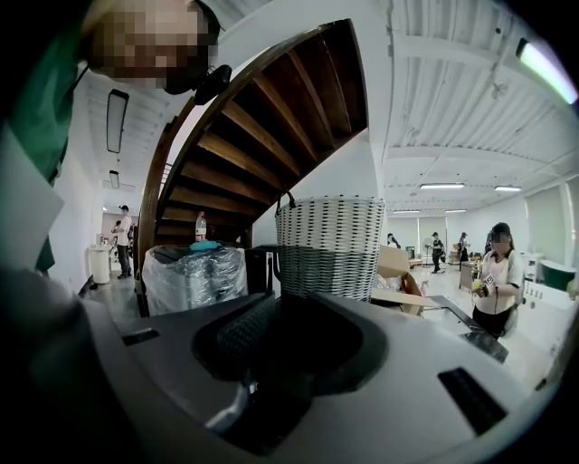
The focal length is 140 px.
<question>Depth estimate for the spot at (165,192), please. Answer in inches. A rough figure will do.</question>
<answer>About 36 in from the camera.</answer>
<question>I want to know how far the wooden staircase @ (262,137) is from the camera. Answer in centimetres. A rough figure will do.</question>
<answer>105 cm or so.</answer>
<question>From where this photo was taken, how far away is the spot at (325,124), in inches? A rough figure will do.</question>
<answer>Around 47 in.</answer>
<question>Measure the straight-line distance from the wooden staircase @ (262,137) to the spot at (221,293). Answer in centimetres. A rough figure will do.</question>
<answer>It's about 122 cm.</answer>
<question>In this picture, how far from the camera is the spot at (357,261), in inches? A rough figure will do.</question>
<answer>Close to 13 in.</answer>
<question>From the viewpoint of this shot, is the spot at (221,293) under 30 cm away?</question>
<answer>no</answer>
